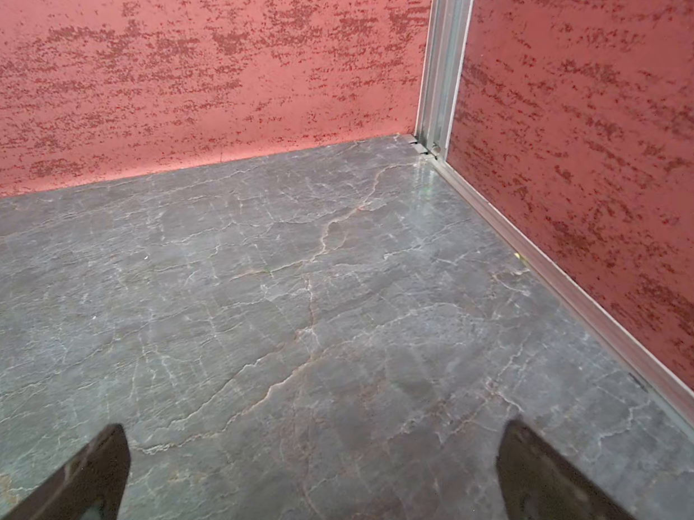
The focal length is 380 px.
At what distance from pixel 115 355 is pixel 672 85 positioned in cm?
39.2

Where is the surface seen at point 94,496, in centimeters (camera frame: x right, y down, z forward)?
(-5.5, 4.8, 8.0)

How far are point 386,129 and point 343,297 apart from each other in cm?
30.1

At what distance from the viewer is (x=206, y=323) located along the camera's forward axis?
257mm

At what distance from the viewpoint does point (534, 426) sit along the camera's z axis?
0.715 feet

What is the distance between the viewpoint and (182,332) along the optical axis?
0.823 feet

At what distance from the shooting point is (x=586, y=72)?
0.307m

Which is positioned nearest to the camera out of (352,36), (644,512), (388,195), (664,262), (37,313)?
(644,512)

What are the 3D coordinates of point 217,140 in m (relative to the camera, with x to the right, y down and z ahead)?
(-0.159, -0.136, 0.436)

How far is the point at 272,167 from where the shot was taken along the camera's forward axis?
1.342ft

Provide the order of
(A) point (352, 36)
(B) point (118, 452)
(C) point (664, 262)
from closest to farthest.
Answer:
(B) point (118, 452) < (C) point (664, 262) < (A) point (352, 36)

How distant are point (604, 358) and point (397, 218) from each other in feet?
0.561

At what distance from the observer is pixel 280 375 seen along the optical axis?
23.2 centimetres

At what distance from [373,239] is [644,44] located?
220mm

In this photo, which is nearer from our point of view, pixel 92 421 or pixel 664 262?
pixel 92 421

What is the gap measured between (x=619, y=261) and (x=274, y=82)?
1.191 ft

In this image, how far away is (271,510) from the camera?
0.182m

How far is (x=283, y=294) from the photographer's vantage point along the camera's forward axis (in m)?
0.278

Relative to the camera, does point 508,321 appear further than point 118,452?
Yes

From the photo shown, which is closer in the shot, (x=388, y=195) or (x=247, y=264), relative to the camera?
(x=247, y=264)

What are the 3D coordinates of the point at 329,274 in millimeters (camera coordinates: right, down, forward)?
(-16, 10, 295)

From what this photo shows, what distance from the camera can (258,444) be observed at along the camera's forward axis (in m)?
0.203

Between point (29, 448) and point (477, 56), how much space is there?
1.612ft
